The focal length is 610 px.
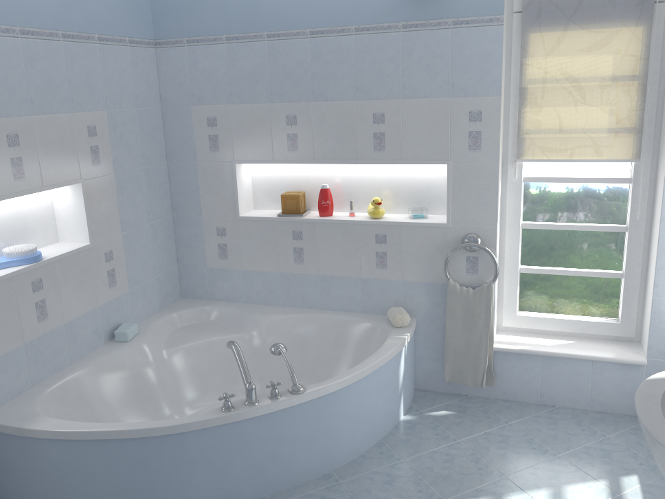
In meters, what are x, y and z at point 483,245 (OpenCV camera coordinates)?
(0.80, -0.02, 3.21)

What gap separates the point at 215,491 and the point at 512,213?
6.78 ft

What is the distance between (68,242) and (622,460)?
2.93m

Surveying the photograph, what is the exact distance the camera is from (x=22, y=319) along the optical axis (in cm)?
275

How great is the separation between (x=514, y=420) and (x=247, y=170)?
210cm

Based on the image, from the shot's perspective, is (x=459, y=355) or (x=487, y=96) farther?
(x=459, y=355)

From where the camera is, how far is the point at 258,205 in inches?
151

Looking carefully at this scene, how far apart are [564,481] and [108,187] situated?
2.67 meters

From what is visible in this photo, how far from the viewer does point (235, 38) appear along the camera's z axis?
3.40 m

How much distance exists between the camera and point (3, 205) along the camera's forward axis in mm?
2849

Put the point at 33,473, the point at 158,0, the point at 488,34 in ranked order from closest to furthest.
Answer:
the point at 33,473 → the point at 488,34 → the point at 158,0

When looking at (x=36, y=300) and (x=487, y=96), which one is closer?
(x=36, y=300)

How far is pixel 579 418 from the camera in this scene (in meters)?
3.23

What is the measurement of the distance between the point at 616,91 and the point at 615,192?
51 cm

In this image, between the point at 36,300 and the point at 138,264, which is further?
the point at 138,264

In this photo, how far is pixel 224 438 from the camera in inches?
101

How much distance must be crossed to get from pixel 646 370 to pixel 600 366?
0.22m

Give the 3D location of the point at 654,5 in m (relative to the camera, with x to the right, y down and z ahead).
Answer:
(1.53, -1.16, 2.89)

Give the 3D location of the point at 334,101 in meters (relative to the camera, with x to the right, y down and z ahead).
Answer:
(0.01, -0.81, 3.31)

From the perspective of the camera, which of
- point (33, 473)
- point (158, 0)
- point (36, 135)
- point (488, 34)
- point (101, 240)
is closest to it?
point (33, 473)

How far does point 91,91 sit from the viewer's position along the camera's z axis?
3.09 m

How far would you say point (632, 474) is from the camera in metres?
2.76

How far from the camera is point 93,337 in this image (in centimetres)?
320
